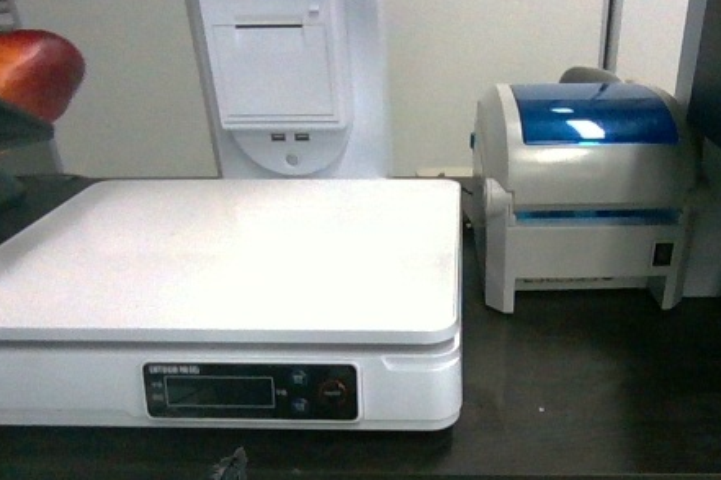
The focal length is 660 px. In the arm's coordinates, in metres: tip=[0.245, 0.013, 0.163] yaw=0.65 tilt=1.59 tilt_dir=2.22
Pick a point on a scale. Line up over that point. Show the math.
Scale: at (26, 348)
Going straight down, the gripper lands: below the image
Offset right in the image ≈ -0.269 m
Offset up in the image ≈ 0.261 m
Image right, in the arm's axes = (cos(yaw), sin(yaw)) = (cos(0.65), sin(0.65)) = (0.796, 0.605)
Image up, in the arm's axes = (-sin(yaw), cos(yaw)) = (-0.605, 0.796)
Move = offset right * image right + offset up * image up = -0.269 * (0.796, 0.605) + 0.261 * (-0.605, 0.796) = (-0.372, 0.045) m
Goal = tip + move = (0.245, 0.013) + (-0.372, 0.045) = (-0.127, 0.058) m
Distance to move = sqrt((-0.372)^2 + 0.045^2) = 0.375 m
Lined up before the move (within 0.02 m)? 0.375 >= 0.02, so no
